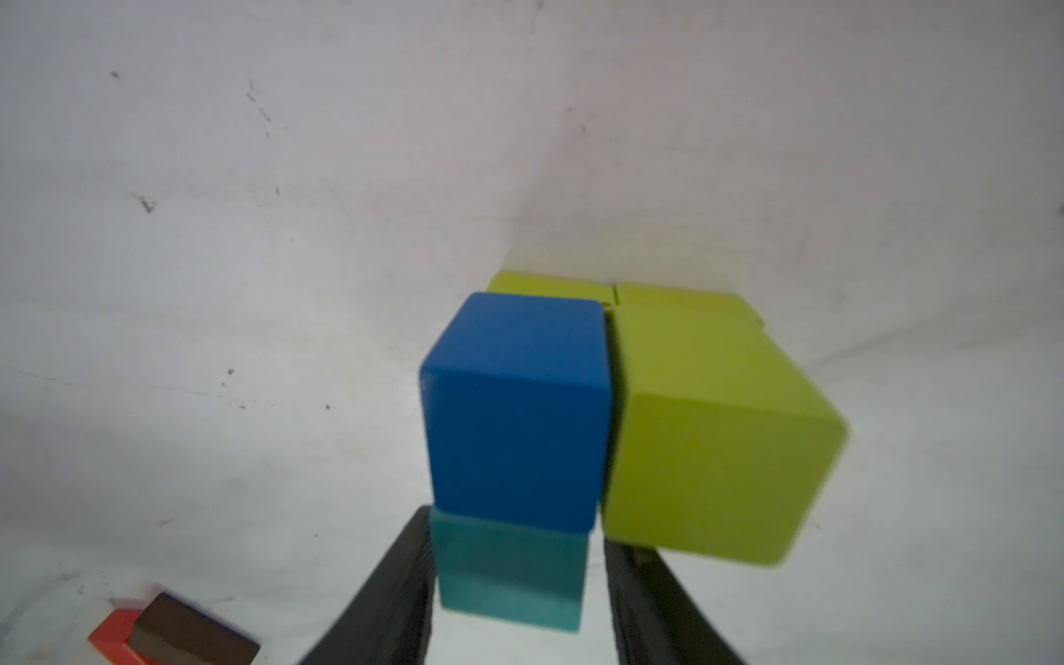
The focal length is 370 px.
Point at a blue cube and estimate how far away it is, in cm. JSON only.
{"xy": [518, 403], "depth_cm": 5.8}
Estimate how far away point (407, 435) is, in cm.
12.5
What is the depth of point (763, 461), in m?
0.054
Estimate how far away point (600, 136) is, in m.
0.081
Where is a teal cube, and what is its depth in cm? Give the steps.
Pixel: (510, 569)
Endpoints: (434, 557), (584, 584)
Apparent size = √((584 - 434)² + (584 - 557)²) = 152 px
Actual size ≈ 3.0 cm
Distance from the camera = focal length · actual size / apparent size = 370 · 3.0 / 152 = 7.3 cm
